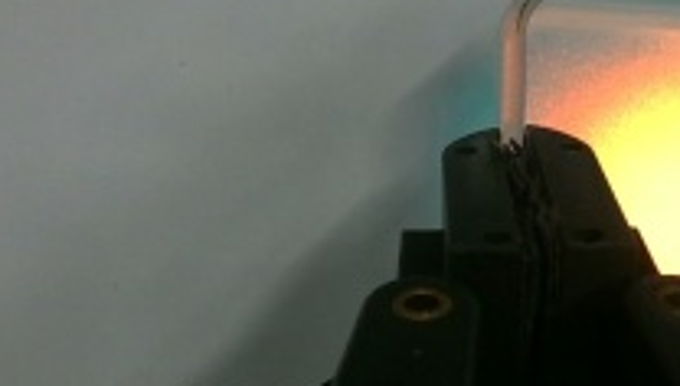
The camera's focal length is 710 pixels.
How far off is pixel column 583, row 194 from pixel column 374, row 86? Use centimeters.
Best guess: 6.9 centimeters.
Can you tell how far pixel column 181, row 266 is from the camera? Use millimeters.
Around 138 millimeters.
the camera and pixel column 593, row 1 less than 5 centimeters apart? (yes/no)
no
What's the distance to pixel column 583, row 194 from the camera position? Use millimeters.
Looks like 82 millimeters.
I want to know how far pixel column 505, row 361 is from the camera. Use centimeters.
Roughly 7.6 centimeters.
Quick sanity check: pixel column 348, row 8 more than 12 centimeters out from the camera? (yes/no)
yes
